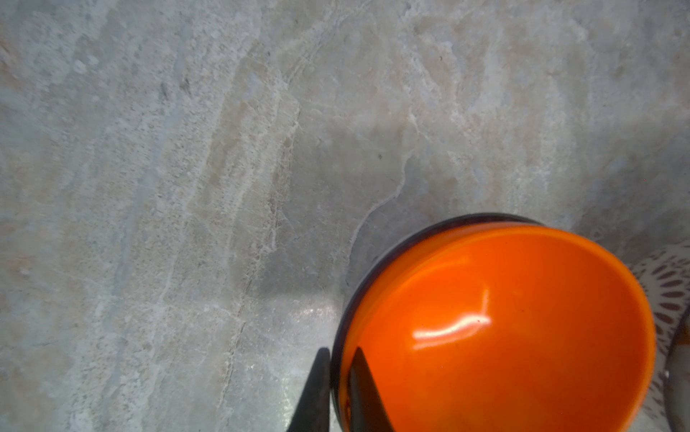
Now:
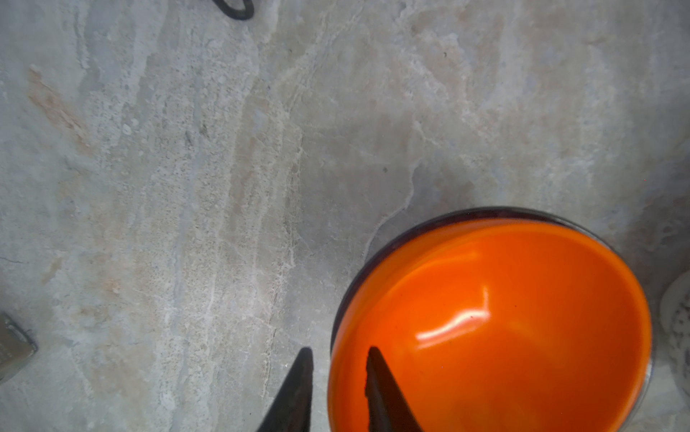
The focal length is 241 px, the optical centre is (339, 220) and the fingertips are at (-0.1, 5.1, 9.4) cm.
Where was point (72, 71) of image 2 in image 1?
out of view
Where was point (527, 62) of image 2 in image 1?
[504, 79]
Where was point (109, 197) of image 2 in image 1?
[37, 147]
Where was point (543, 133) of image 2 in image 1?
[514, 142]
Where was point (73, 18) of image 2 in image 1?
out of view
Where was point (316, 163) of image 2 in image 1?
[311, 141]
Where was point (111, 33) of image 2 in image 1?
out of view
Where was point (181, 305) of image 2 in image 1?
[123, 292]
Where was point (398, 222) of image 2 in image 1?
[388, 210]
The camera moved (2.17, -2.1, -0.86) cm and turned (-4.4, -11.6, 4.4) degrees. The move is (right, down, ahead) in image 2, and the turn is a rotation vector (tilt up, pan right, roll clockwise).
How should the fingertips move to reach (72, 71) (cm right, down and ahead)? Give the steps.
In image 1: out of view, so can't triangulate
Estimated depth ≈ 14.7 cm
Right of the camera ≈ -16.3 cm
Down from the camera ≈ -8.6 cm
Offset = (right, down, depth) − fingertips = (-16.3, -8.6, 14.7) − (-0.1, 5.1, 9.4) = (-16.2, -13.7, 5.3) cm
Between the fingers? no
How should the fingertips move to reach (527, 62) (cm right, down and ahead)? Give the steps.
In image 1: (504, 79)
Lens distortion: small
With the camera's turn undone = (504, 79) rotated by (4.4, 11.6, -4.4) degrees = (586, 5)
Parallax in x = 586 − 527 = 59 px
Pixels from centre = 586 − 339 = 247 px
Depth = (focal length × move right − pixels from centre × move ahead) / parallax = (241 × 2.17 − 247 × (-0.86)) / 59 = (522.97 − (-212.42)) / 59 = 735.39 / 59 = 12.5 cm
Right of the camera ≈ 9.8 cm
Down from the camera ≈ -7.7 cm
Offset = (right, down, depth) − fingertips = (9.8, -7.7, 12.5) − (-0.1, 5.1, 9.4) = (9.9, -12.8, 3.1) cm
Between the fingers? no
